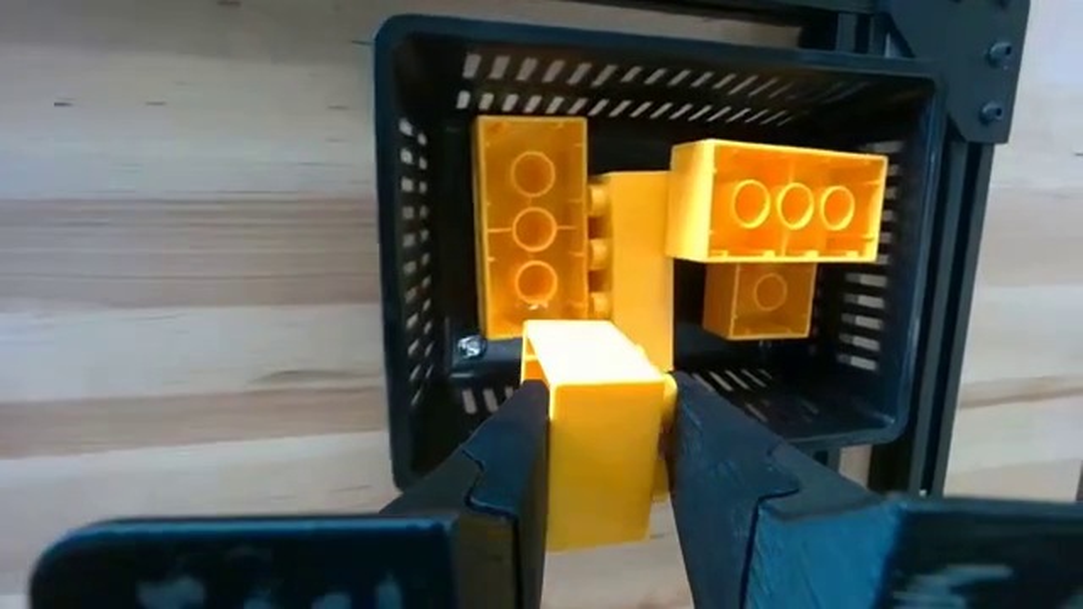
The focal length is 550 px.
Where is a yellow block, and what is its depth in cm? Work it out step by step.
Position in the image: (757, 298)
Edge pixels: (704, 301), (811, 301)
Span in pixels = 811 - 704 = 107 px
True span: about 3.7 cm
Distance from the camera = focal length * true span / span in pixels = 550 * 3.7 / 107 = 19.0 cm
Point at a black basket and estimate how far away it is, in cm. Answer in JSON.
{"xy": [667, 92], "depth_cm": 15.7}
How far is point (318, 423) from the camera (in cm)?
18.0
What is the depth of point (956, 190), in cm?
20.1
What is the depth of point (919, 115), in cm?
16.1
